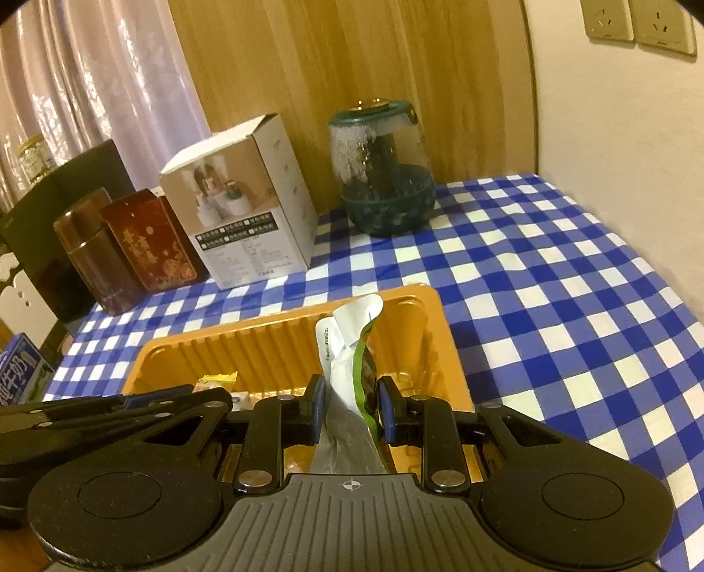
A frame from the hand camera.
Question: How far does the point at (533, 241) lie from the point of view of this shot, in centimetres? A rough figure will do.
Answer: 35 centimetres

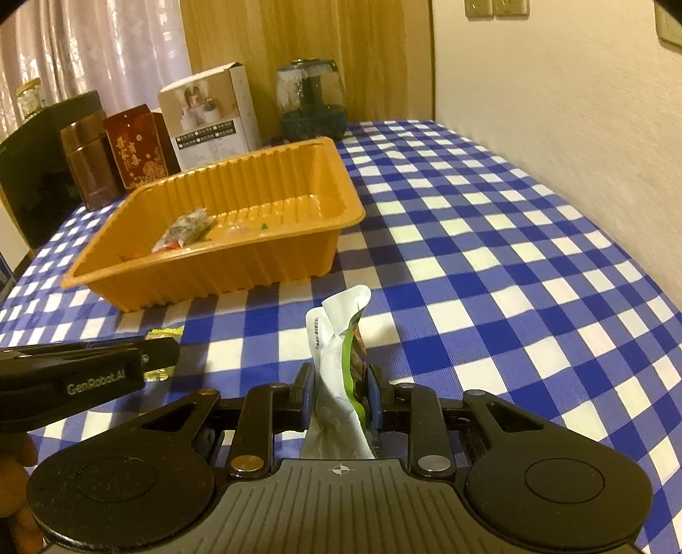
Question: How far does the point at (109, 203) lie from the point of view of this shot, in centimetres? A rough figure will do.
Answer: 51 centimetres

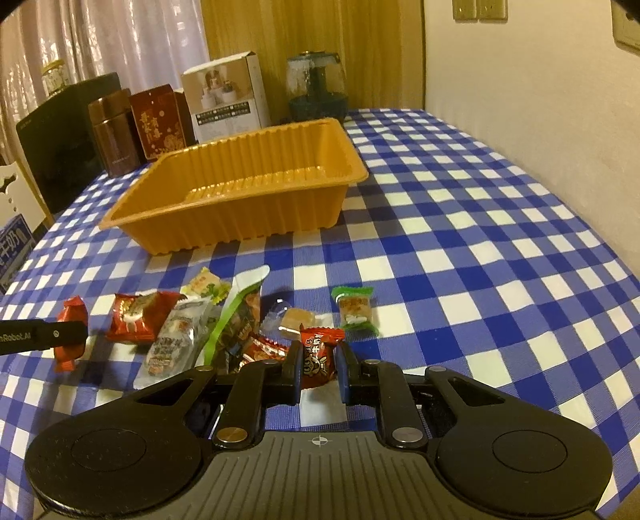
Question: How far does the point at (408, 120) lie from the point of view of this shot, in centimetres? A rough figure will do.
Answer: 59 centimetres

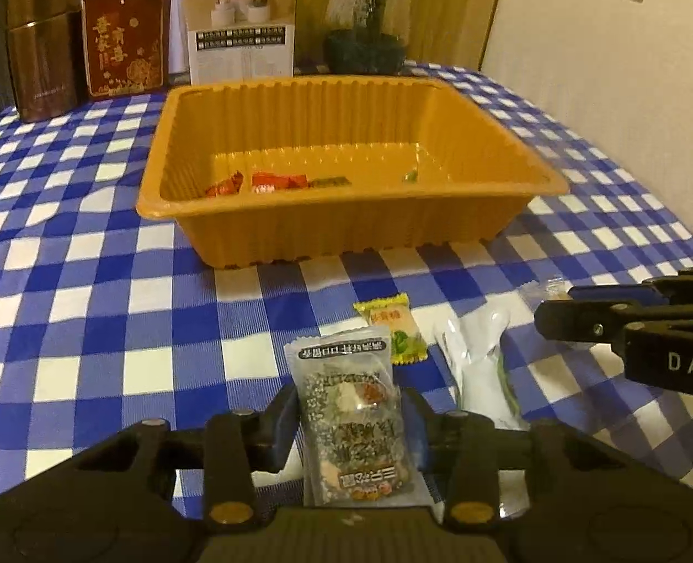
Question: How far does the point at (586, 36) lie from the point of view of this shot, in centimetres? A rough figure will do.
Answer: 47 centimetres

